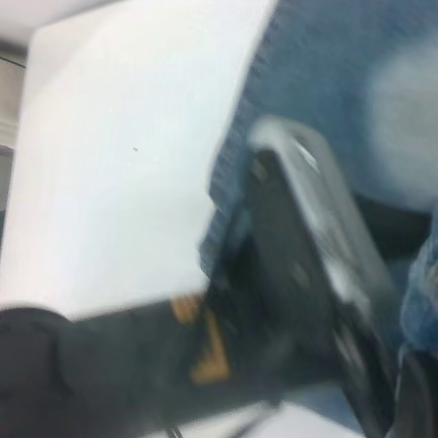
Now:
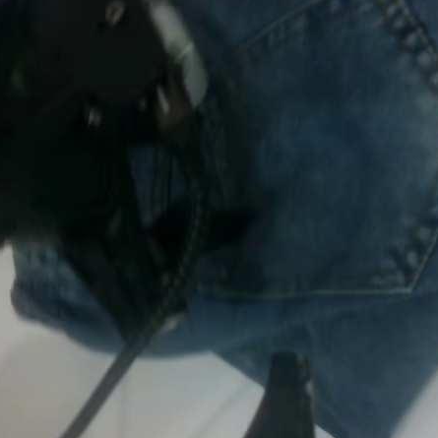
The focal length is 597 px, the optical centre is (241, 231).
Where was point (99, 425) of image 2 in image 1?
out of view
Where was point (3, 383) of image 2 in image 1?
out of view
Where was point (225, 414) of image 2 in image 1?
out of view
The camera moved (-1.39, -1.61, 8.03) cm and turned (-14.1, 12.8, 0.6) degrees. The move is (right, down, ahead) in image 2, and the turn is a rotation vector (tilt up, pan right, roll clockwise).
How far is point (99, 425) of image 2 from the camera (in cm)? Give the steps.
Match in image 1: out of view, so can't triangulate
Estimated depth ~ 43.5 cm
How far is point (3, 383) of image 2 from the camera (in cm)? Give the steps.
Match in image 1: out of view, so can't triangulate
Estimated depth ~ 50.4 cm
